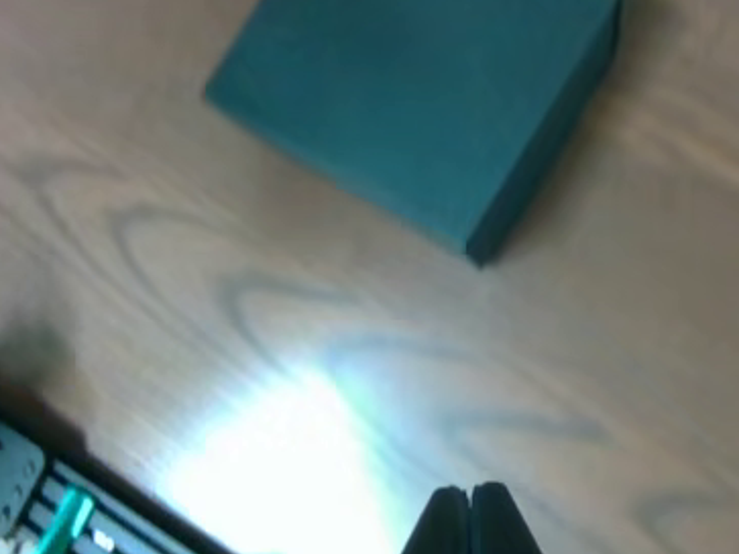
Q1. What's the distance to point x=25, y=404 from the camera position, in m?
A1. 0.555 metres

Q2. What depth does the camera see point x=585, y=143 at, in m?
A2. 0.443 metres

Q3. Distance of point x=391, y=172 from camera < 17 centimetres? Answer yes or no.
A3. no

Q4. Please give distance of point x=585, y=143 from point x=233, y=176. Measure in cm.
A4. 26.4 centimetres

